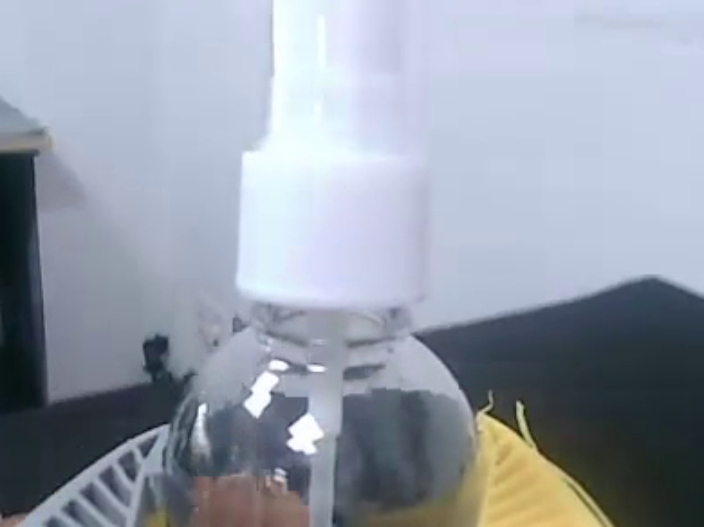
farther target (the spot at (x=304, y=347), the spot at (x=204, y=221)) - The spot at (x=204, y=221).
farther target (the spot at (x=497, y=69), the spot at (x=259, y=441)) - The spot at (x=497, y=69).
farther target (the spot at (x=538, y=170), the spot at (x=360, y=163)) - The spot at (x=538, y=170).
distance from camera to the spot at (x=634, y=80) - 75.2cm.
